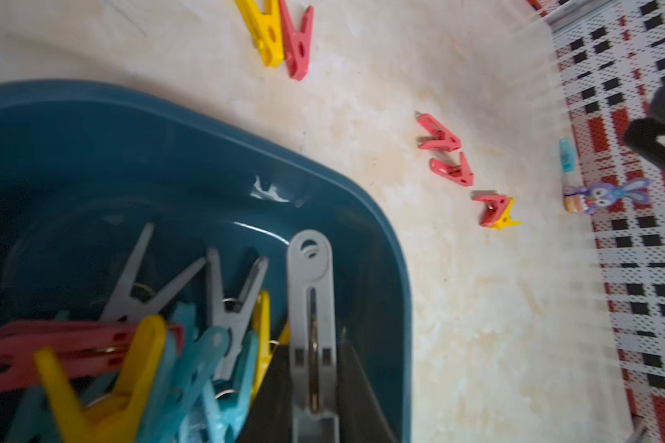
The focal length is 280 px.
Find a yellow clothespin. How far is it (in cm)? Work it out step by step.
Pixel: (262, 22)
Edge pixels: (246, 23), (279, 8)
Apparent size = sqrt((279 - 246)^2 + (23 - 8)^2) = 36 px
Physical size ≈ 2.4 cm
Distance = focal length * physical size / apparent size = 280 * 2.4 / 36 = 18.7 cm
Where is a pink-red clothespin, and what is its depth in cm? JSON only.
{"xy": [295, 39], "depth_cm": 18.4}
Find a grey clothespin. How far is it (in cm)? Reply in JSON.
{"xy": [122, 306], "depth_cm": 11.0}
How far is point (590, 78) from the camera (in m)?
0.564
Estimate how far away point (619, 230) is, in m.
0.510
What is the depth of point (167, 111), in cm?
8.2
